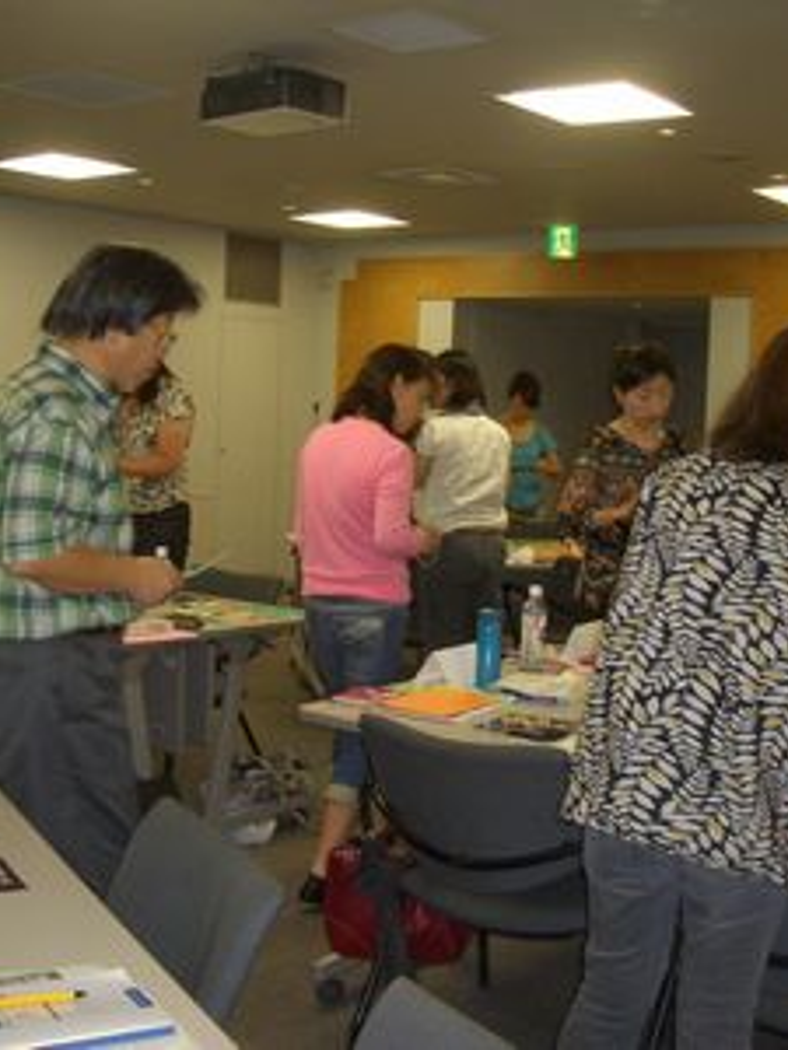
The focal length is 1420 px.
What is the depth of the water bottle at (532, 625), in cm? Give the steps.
Opposite edges: (533, 583), (533, 668)
Physical size ≈ 22.3 cm
Size in pixels = 668 - 583 = 85 px
Distance = focal length × physical size / size in pixels = 1420 × 22.3 / 85 = 372.5 cm
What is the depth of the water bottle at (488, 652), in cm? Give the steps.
Opposite edges: (488, 607), (488, 688)
Physical size ≈ 20.5 cm
Size in pixels = 688 - 607 = 81 px
Distance = focal length × physical size / size in pixels = 1420 × 20.5 / 81 = 359.4 cm
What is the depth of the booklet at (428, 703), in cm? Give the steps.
Opposite edges: (379, 703), (489, 703)
Physical size ≈ 24.6 cm
Size in pixels = 489 - 379 = 110 px
Distance = focal length × physical size / size in pixels = 1420 × 24.6 / 110 = 317.6 cm
